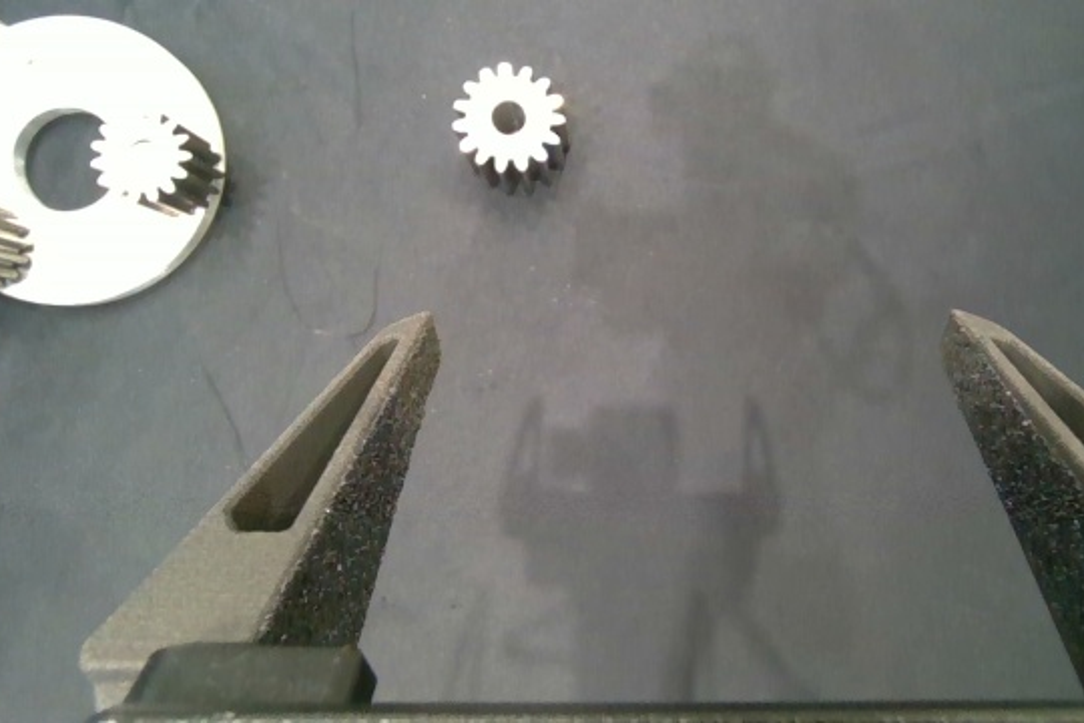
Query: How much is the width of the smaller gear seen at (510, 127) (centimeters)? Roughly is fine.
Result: roughly 5 cm
